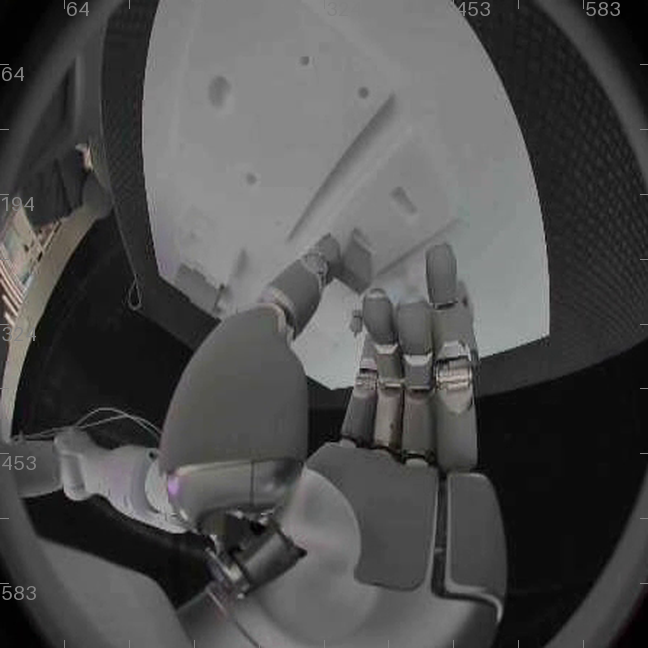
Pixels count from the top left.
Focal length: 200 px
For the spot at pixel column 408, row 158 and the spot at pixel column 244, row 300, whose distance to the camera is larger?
spot at pixel column 244, row 300
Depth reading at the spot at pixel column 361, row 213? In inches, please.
4.6
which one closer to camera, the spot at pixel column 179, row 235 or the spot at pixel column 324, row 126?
spot at pixel column 324, row 126
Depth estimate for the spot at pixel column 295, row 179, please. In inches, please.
4.4
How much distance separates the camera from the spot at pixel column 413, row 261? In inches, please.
5.4
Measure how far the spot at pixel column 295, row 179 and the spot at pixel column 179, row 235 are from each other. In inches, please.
5.5
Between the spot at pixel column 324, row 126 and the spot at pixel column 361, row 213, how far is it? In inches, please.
1.9
